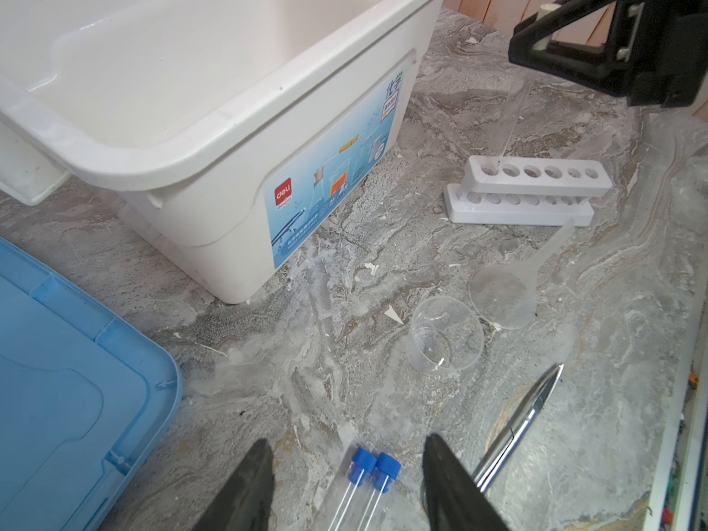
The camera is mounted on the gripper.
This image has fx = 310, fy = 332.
Find the distance between pixel [281, 399] and the camera. Answer in centimetres. Return JSON. Answer: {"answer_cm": 23.7}
How far does the camera sit from pixel [525, 523]? Answer in centimetres. Return JSON. Answer: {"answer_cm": 21.3}
Tell me the distance between the camera and pixel [45, 352]. Answer in centimetres. Return JSON. Answer: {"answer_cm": 23.3}
camera distance: pixel [511, 86] less than pixel [316, 125]? Return JSON. Answer: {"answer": false}
Which object has the greater depth, pixel [122, 495] or pixel [583, 323]? Return JSON. Answer: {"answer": "pixel [583, 323]"}
what's the real distance pixel [583, 323] to pixel [281, 399]
Answer in centimetres. Return JSON. Answer: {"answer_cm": 27.9}
Tell me how far it is between pixel [511, 86] and pixel [45, 352]. Answer in centimetres. Return JSON. Answer: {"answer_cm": 62.1}
What's the straight distance from pixel [525, 523] over to pixel [316, 125]? Answer in centimetres. Return JSON. Answer: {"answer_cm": 28.7}
